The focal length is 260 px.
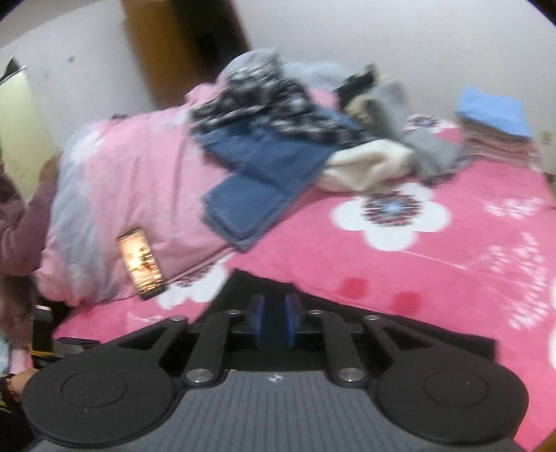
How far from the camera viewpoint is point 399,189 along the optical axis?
1.844 ft

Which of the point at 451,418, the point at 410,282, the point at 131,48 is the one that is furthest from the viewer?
the point at 131,48

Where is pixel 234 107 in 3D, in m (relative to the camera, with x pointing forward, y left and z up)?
(0.568, 0.100, 0.317)

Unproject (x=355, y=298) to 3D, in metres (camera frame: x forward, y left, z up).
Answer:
(0.390, -0.126, -0.095)

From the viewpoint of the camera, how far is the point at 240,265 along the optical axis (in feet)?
1.723

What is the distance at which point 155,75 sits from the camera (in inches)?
67.62

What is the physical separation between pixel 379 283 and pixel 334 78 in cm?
67.7

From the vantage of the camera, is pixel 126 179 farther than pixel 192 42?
No

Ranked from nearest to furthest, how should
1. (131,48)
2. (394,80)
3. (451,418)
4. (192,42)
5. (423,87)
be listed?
(451,418) < (394,80) < (423,87) < (131,48) < (192,42)

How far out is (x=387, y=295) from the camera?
37.3 centimetres

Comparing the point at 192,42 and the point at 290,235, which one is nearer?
the point at 290,235

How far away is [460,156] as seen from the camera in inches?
21.43

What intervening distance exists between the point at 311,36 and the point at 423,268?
176.4 centimetres

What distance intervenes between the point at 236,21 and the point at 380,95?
6.149 ft

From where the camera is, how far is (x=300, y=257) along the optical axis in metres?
0.491

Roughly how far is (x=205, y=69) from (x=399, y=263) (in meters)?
2.592

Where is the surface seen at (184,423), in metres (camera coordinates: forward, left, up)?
(0.040, 0.018, -0.037)

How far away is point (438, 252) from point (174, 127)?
0.691m

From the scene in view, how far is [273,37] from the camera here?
60.49 inches

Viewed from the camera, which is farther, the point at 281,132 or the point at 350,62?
the point at 350,62

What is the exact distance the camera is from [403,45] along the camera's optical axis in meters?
1.088

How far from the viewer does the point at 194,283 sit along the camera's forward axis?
1.733 ft

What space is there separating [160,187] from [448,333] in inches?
24.40
